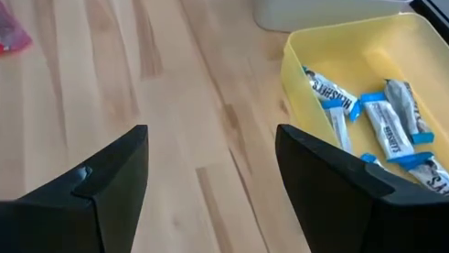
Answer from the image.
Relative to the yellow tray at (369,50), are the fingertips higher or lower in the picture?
lower
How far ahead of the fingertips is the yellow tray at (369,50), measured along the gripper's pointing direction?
306 mm
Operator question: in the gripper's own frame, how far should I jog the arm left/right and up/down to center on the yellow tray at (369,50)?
235 mm right, 37 mm down
